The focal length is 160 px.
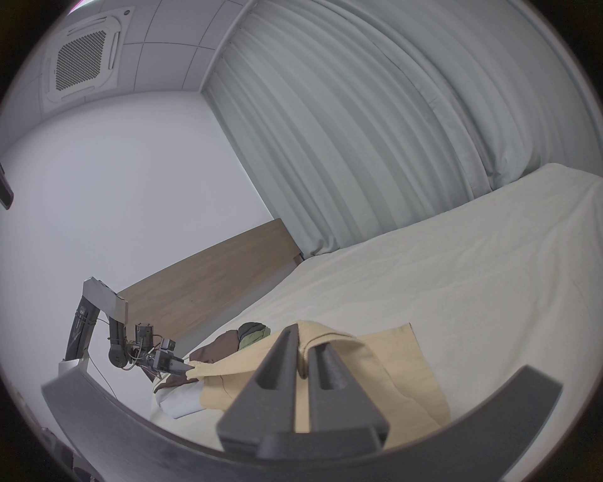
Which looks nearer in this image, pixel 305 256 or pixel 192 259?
pixel 192 259

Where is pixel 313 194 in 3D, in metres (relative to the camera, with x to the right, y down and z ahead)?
(0.100, -0.373, 1.238)

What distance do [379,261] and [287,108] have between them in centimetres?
123.1

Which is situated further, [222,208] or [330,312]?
[222,208]

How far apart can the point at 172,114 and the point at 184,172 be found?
79.0 cm

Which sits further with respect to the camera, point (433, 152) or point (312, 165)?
point (312, 165)

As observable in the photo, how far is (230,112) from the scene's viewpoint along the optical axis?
1.33m

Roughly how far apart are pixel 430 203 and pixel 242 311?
1.32 m

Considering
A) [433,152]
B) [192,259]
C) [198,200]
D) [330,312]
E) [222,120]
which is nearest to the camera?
[330,312]

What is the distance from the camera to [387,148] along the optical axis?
0.80m

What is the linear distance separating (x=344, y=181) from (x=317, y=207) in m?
0.32

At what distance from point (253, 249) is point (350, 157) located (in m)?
0.98

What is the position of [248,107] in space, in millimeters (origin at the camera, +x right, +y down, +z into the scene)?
(-489, -1257, 1217)

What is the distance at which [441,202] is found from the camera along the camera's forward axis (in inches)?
29.98

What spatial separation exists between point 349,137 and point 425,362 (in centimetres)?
111.7

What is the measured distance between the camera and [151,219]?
87.0 centimetres

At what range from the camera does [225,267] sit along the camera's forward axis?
1076 mm

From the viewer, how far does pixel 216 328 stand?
889 mm

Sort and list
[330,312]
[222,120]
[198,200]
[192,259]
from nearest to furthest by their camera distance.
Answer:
[330,312]
[192,259]
[198,200]
[222,120]

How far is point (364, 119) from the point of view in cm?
80.0

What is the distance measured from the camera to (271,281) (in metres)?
1.26

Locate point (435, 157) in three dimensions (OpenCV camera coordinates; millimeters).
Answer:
(758, -478, 687)

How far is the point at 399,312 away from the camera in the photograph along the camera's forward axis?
34.2cm
